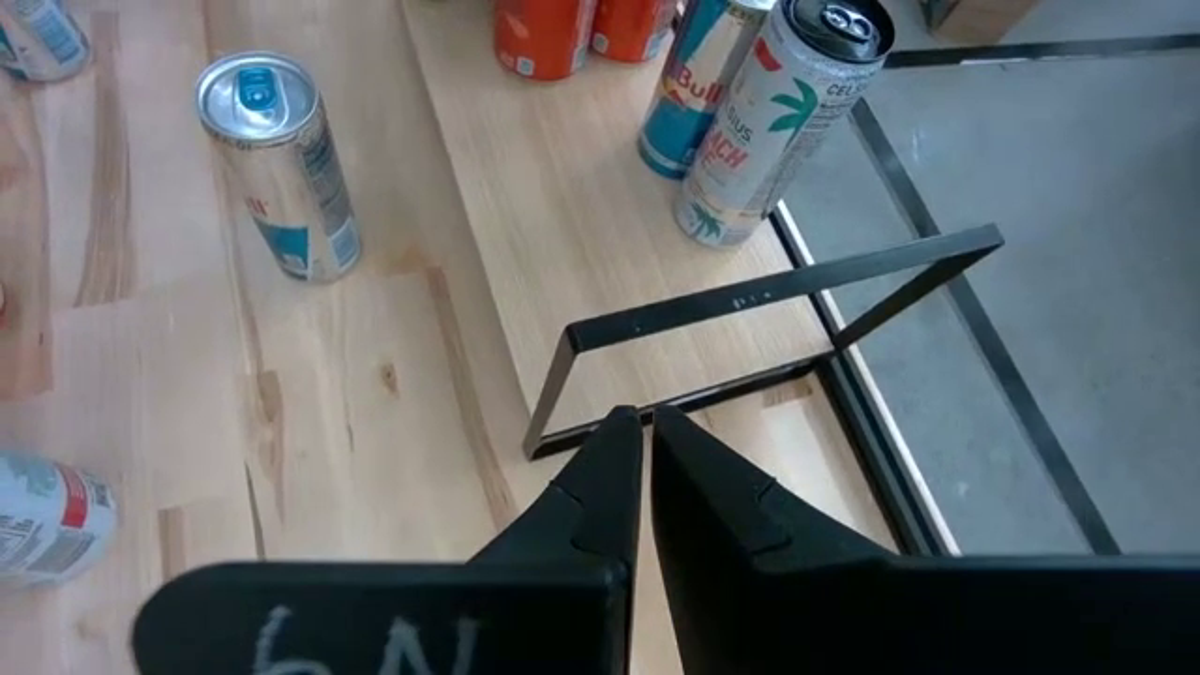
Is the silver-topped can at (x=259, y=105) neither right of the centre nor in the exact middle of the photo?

Yes.

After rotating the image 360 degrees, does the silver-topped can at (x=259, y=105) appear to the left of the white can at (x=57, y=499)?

No.

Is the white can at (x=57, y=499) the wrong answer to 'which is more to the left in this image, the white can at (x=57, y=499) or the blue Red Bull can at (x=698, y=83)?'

No.

